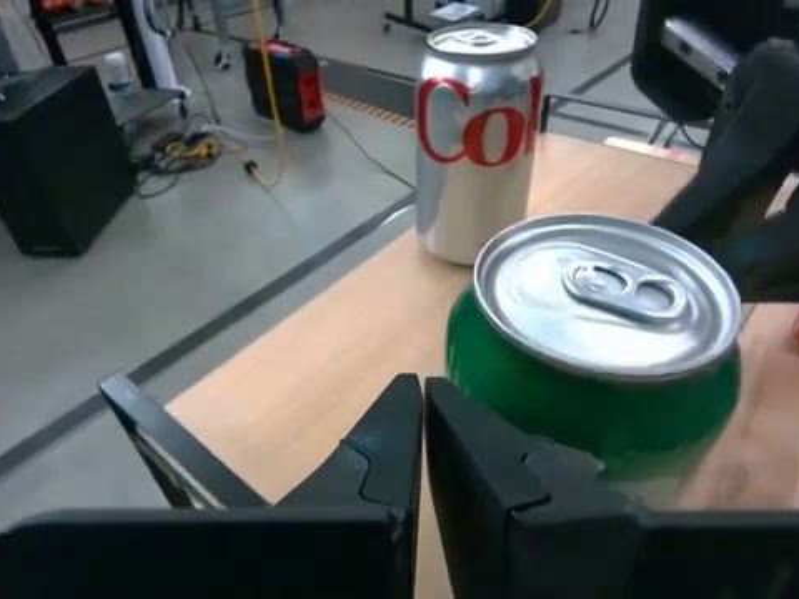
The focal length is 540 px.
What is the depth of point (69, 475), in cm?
137.2
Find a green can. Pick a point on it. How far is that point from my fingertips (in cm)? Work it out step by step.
Where the fingertips would meet: pixel (422, 398), depth ~ 11.0 cm
Green can: pixel (595, 316), depth ~ 12.0 cm
Ahead = object depth - fingertip depth = 12.0 - 11.0 = 1.0 cm
Right of the fingertips ~ 3.9 cm
Down from the fingertips ~ -1.6 cm
Distance = sqrt(ahead**2 + right**2 + down**2) = sqrt(1.0**2 + 3.9**2 + (-1.6)**2) = 4.3 cm
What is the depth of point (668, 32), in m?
0.20
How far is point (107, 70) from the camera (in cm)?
310.7
